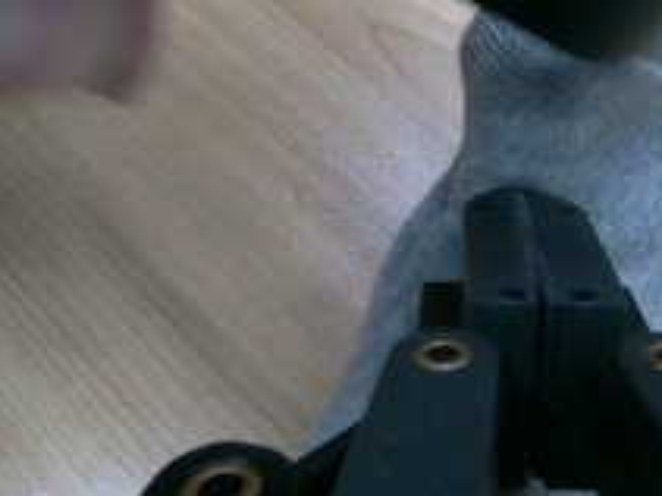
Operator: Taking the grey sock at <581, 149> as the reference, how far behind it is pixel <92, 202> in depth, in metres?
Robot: 0.057
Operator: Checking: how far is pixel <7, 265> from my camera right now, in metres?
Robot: 0.142
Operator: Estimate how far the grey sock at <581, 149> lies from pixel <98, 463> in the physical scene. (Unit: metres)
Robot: 0.091
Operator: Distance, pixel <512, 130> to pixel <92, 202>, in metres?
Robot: 0.090
